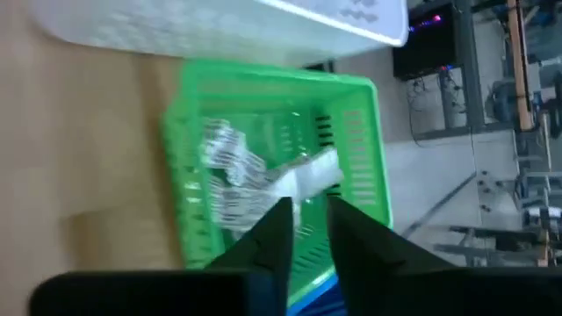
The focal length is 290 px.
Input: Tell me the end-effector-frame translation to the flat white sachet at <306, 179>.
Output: right: 0.2 cm, down: 2.3 cm and forward: 7.5 cm
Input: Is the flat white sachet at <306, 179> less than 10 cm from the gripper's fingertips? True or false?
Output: true
